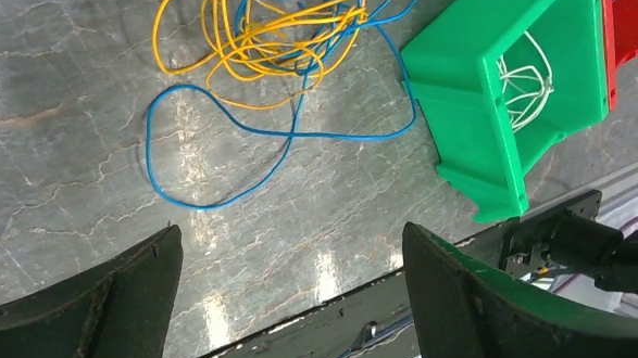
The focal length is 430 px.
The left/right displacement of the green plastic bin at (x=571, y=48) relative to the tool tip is 0.208 m right.
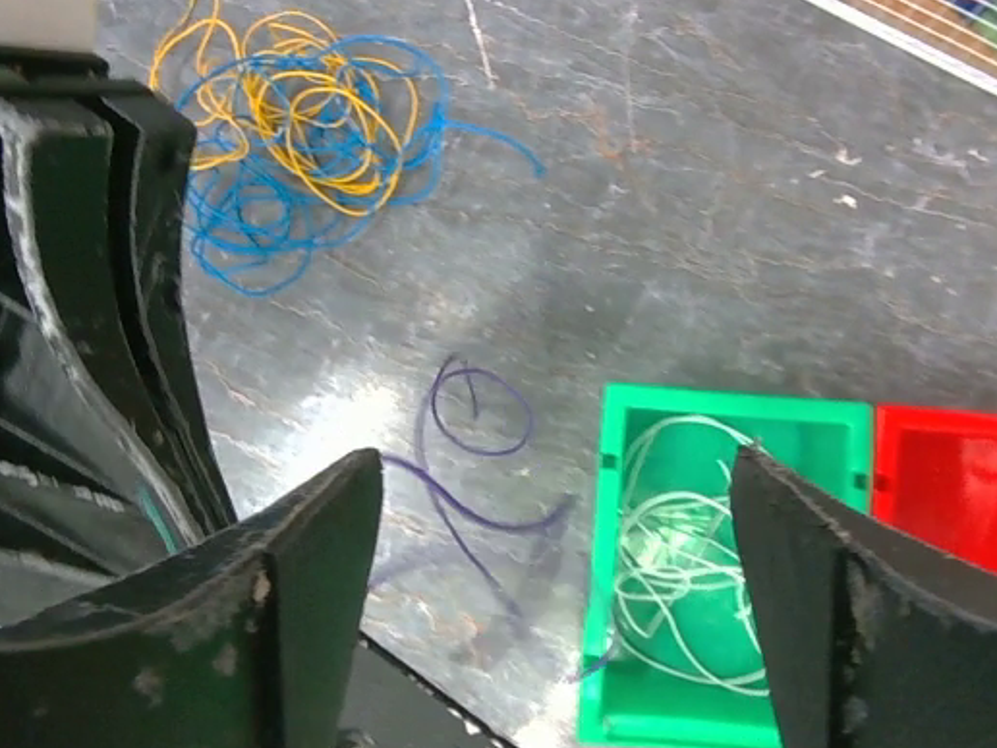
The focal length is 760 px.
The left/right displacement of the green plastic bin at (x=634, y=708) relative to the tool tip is 0.037 m right.
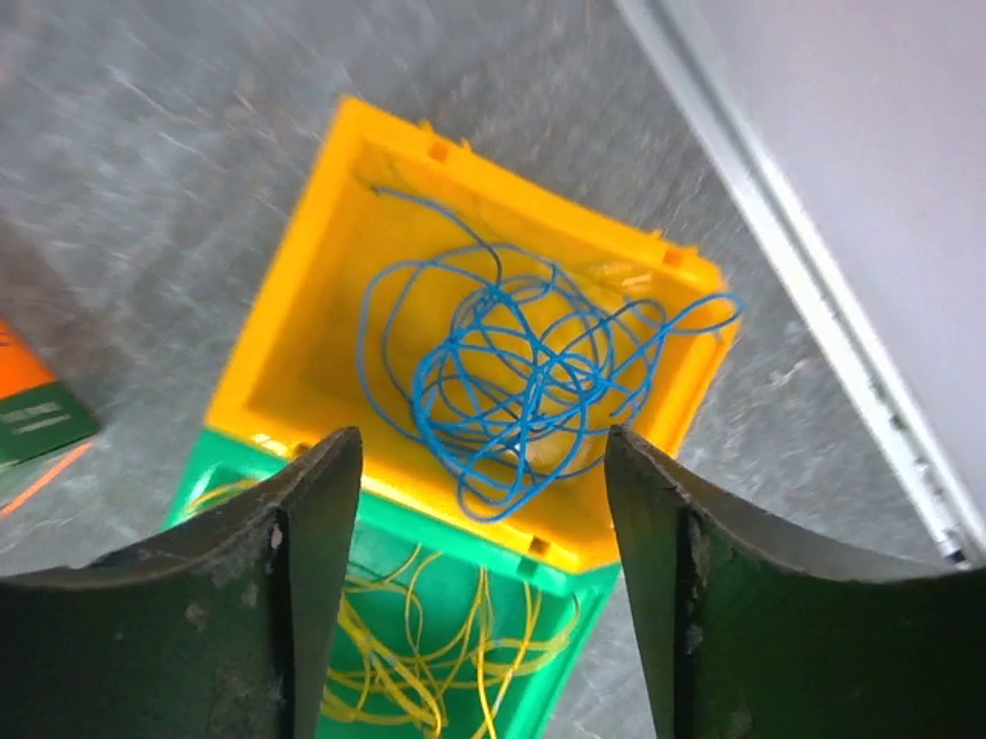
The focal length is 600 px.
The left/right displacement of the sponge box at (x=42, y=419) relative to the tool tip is 0.179 m left.
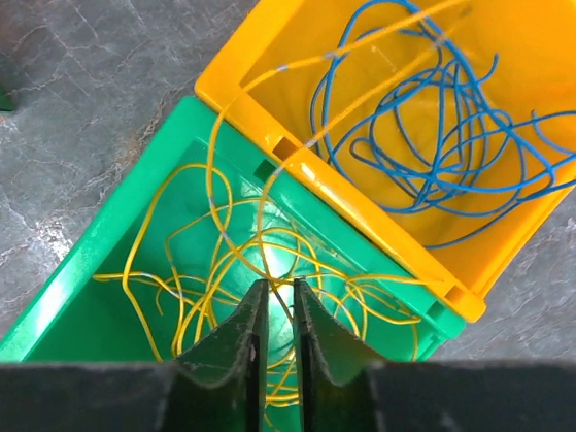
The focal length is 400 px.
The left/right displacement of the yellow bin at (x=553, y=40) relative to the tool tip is 0.107 m right.
